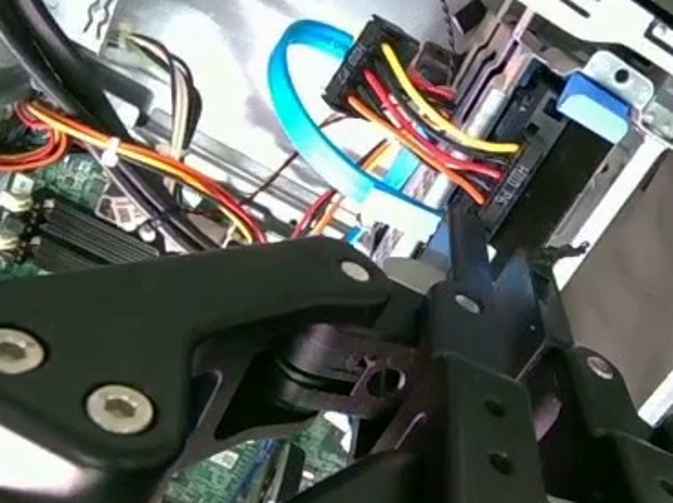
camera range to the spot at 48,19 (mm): 221
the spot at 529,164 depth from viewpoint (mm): 178
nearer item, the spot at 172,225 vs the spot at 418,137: spot at 418,137
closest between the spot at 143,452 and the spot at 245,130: spot at 143,452
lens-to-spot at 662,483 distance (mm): 87
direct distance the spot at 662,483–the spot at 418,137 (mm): 107
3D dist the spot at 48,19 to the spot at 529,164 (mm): 142
